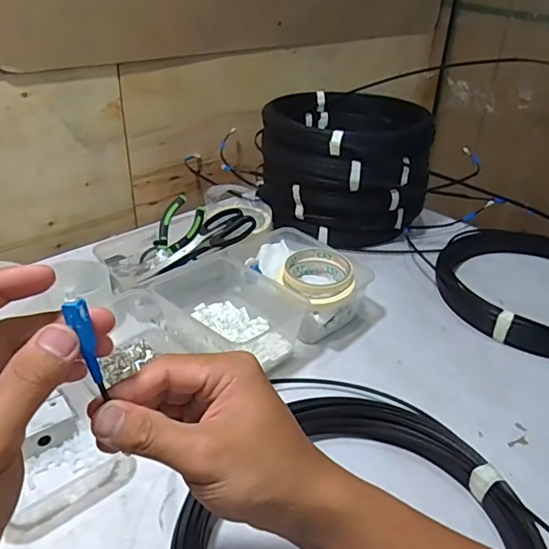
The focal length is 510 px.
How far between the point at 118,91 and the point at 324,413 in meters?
0.670

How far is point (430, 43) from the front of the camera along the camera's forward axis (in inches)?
55.58

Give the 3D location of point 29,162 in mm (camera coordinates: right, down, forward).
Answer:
(-400, -183, 835)

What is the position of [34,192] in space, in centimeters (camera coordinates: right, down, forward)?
(-40.5, -13.8, 86.1)

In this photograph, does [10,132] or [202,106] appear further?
[202,106]

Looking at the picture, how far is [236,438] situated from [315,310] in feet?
1.154

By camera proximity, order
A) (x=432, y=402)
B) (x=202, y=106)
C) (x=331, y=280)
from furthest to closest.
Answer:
(x=202, y=106)
(x=331, y=280)
(x=432, y=402)

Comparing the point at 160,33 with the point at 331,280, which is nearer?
the point at 331,280

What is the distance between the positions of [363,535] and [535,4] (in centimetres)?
132.9

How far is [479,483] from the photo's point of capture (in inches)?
17.38

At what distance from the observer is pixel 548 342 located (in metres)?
0.602

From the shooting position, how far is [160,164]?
1.003 metres

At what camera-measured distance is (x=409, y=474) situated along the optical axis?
47.9 centimetres

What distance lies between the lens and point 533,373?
60.0 cm

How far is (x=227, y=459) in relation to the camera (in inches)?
9.94

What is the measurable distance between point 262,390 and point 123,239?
0.498 meters

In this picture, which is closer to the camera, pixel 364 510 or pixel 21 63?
pixel 364 510

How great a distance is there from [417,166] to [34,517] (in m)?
0.661

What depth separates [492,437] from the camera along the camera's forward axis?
519 mm

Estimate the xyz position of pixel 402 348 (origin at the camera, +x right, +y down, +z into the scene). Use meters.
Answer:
(0.158, 0.092, 0.632)

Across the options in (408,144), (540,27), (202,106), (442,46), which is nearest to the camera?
(408,144)

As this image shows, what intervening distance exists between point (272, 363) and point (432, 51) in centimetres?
120.2

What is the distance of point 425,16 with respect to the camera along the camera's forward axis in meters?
1.401
